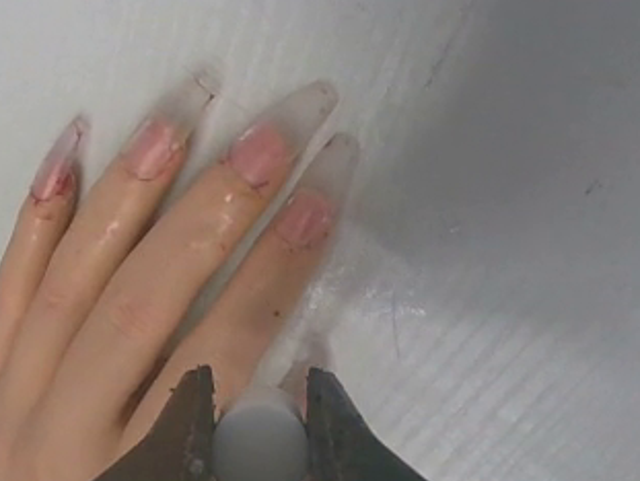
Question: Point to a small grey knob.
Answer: (262, 451)

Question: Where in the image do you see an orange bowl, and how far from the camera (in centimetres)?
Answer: The camera can't see the orange bowl from here.

